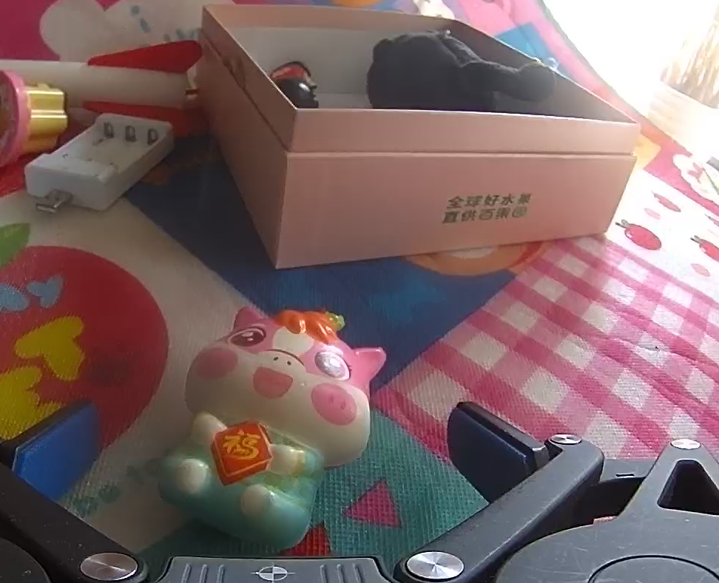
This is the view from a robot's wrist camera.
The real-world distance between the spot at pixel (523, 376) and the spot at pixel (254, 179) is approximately 5.5 inches.
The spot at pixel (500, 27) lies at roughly 19.8 inches from the camera.
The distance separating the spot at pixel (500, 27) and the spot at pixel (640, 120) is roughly 7.2 inches.
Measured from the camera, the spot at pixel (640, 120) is 20.8 inches away.
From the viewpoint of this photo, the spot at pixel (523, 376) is 7.7 inches away.
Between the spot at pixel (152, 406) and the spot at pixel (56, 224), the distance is 4.6 inches.
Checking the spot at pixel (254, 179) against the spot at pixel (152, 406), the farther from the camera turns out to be the spot at pixel (254, 179).
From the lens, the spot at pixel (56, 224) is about 8.8 inches away.
